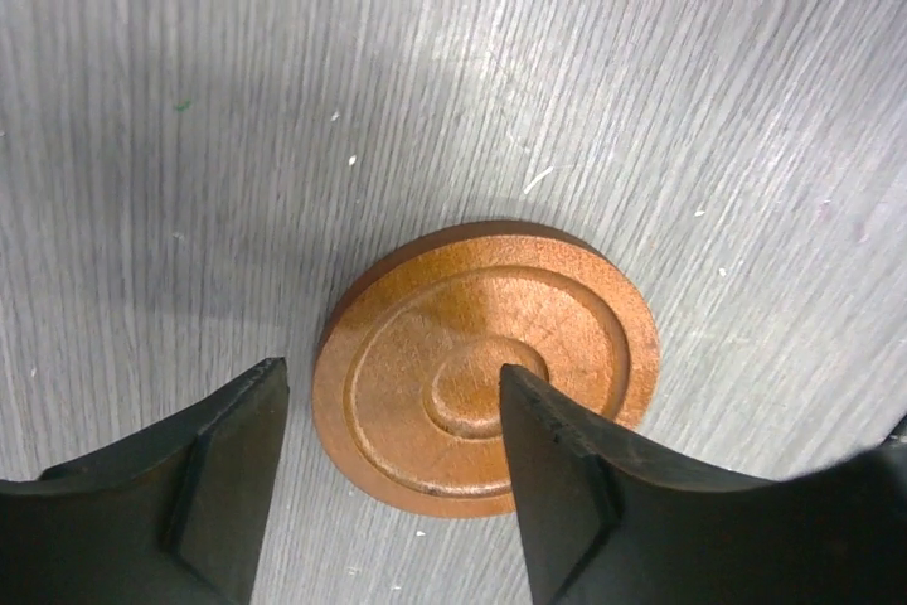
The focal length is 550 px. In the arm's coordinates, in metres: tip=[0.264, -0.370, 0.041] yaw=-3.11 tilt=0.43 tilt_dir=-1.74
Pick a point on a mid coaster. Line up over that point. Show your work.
Mid coaster: pixel (495, 295)
Going straight down, the gripper lands at: (388, 345)
Error right in the picture ≈ 0.032 m
Error up in the picture ≈ 0.016 m
Picture right, in the arm's axes = (cos(yaw), sin(yaw)) = (cos(-3.11), sin(-3.11)) = (-1.000, -0.032)
Picture up, in the arm's axes = (-sin(yaw), cos(yaw)) = (0.032, -1.000)
Move = error right × picture right + error up × picture up = 0.032 × (-1.000, -0.032) + 0.016 × (0.032, -1.000) = (-0.031, -0.017) m
Goal = tip + move = (0.264, -0.370) + (-0.031, -0.017) = (0.233, -0.387) m
Length of the move = √((-0.031)² + (-0.017)²) = 0.035 m
Lined up to begin with (within 0.02 m)? 0.035 ≥ 0.02, so no
